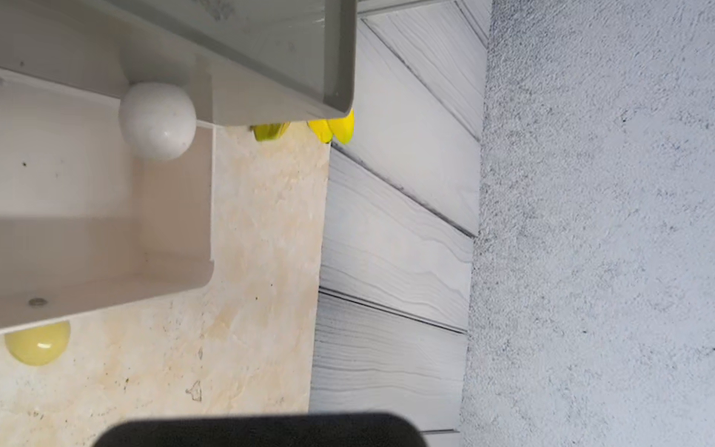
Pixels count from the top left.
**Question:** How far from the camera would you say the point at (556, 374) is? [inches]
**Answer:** Somewhere near 28.0 in.

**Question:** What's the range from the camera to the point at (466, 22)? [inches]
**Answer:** It's 30.8 in away.

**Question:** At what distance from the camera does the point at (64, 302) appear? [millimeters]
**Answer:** Somewhere near 207 mm.

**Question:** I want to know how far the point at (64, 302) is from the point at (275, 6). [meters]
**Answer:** Roughly 0.154 m in a straight line.

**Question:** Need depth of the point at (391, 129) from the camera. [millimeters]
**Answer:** 790 mm from the camera.

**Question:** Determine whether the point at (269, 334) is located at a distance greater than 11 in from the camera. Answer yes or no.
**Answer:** yes

